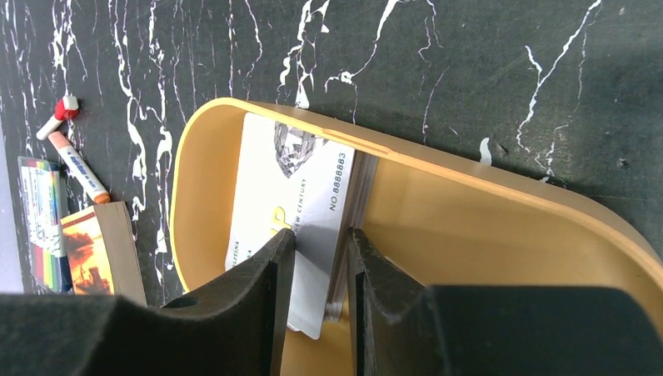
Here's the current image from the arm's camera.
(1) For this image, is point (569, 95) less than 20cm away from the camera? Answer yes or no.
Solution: yes
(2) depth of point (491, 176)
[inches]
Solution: about 3.9in
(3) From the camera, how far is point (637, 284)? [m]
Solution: about 0.100m
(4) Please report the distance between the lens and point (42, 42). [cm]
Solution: about 38.5cm
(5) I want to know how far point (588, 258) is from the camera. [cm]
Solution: about 10.7cm
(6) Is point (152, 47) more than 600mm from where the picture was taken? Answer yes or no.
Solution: no
